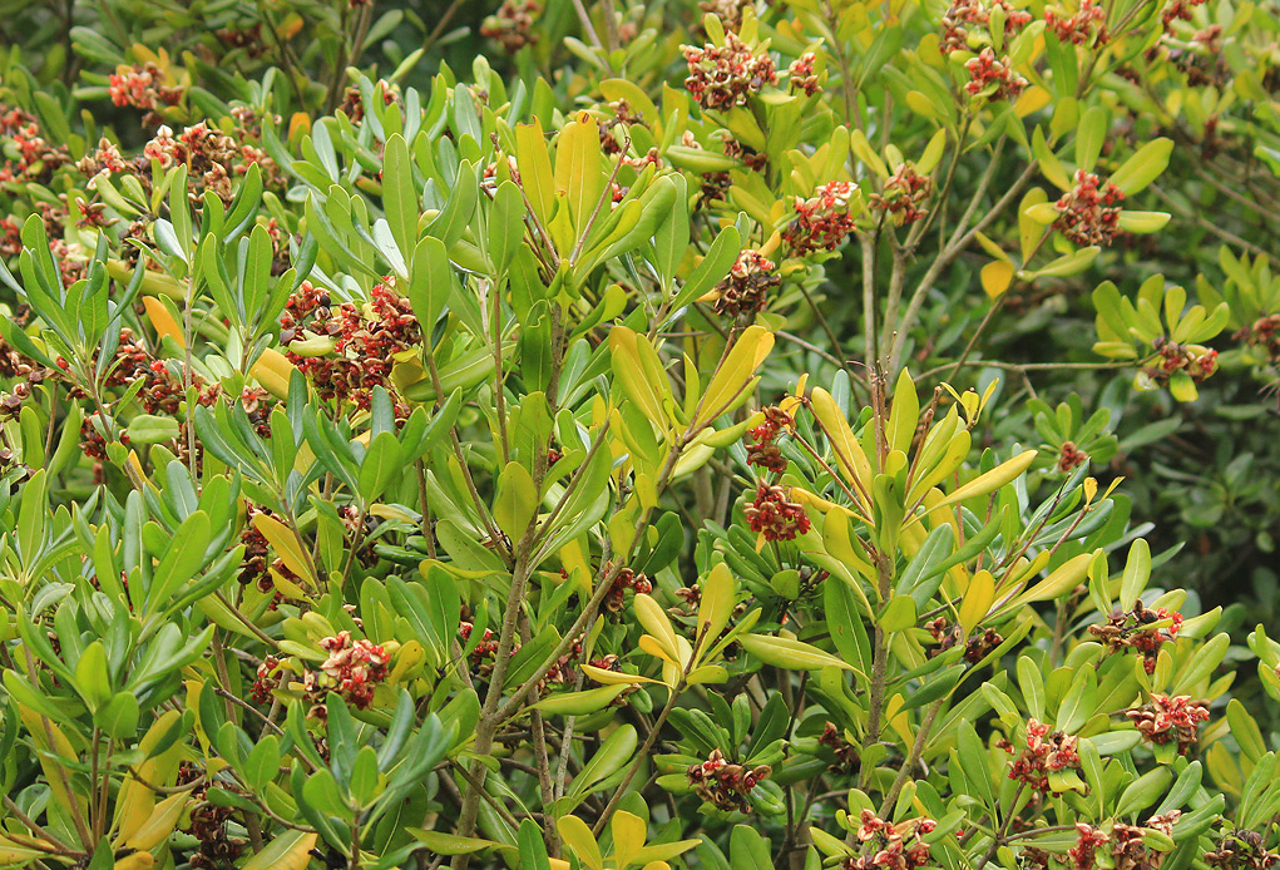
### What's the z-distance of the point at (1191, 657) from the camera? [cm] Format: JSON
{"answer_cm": 97.9}

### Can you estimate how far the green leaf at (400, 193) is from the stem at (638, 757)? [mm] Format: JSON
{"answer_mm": 332}

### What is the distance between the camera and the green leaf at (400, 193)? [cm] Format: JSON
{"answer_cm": 81.2}

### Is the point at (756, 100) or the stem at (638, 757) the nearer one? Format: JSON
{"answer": "stem at (638, 757)"}

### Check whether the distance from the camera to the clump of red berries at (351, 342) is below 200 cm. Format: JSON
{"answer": true}

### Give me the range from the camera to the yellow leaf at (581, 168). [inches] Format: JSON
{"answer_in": 32.9}

